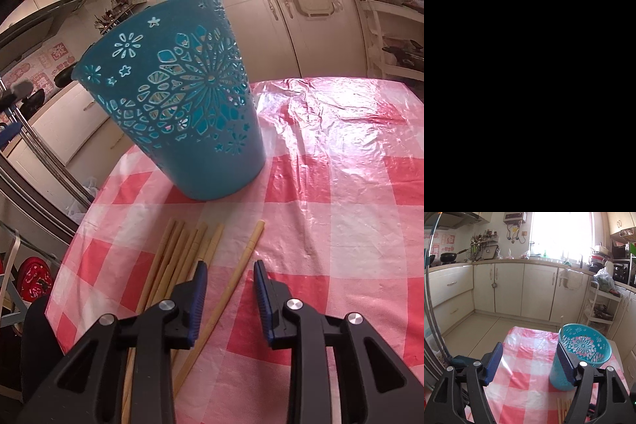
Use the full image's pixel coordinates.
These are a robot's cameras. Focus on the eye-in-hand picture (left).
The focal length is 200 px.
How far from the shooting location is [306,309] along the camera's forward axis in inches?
2.72

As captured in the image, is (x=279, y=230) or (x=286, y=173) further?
(x=286, y=173)

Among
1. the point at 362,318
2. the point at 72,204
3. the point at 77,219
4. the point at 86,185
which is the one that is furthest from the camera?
the point at 86,185

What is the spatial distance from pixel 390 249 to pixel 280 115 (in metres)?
0.198

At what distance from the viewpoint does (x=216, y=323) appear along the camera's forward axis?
0.115 m

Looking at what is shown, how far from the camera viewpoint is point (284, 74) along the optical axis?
32.48 inches

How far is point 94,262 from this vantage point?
8.21 inches

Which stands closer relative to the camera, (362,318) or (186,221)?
(362,318)

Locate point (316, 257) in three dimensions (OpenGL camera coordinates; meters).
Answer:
(0.065, -0.028, -0.112)

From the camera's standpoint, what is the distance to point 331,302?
0.298 ft

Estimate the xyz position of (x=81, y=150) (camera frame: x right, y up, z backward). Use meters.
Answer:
(-0.772, 0.359, -0.951)

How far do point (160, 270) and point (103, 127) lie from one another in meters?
1.252

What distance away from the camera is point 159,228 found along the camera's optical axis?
192 mm

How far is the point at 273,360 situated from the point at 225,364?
3.0cm

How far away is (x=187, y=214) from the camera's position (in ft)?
0.613

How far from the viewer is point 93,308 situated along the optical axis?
6.57 inches

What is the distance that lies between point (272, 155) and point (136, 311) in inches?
7.40
